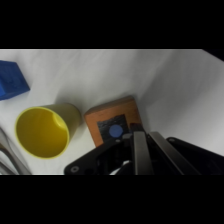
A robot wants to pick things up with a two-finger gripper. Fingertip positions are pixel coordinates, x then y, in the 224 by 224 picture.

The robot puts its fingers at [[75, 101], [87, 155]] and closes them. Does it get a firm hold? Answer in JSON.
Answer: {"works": false, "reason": "slips"}

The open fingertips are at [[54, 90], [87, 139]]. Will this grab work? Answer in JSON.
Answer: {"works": false, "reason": "slips"}

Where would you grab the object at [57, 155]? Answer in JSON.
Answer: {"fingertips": [[33, 103], [68, 150]]}

